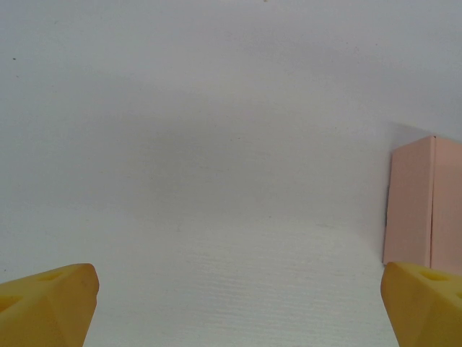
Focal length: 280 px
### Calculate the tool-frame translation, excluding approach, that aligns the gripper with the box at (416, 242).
right: 0.132 m, down: 0.062 m

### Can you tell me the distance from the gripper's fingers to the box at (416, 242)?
0.173 m

